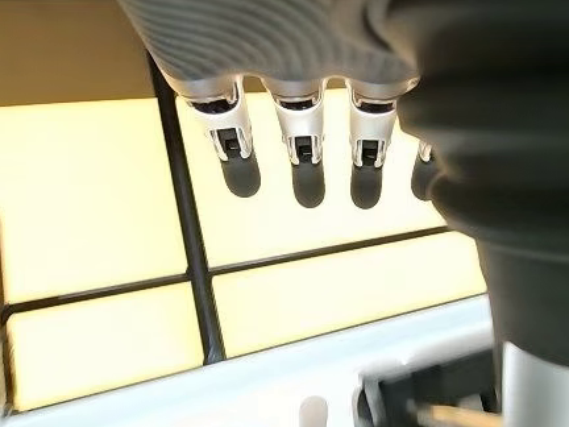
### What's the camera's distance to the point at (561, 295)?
about 62 millimeters

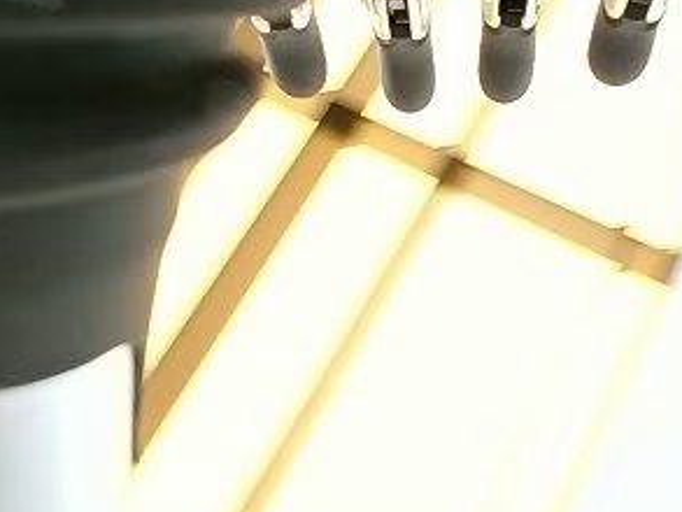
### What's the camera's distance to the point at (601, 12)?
about 153 millimeters

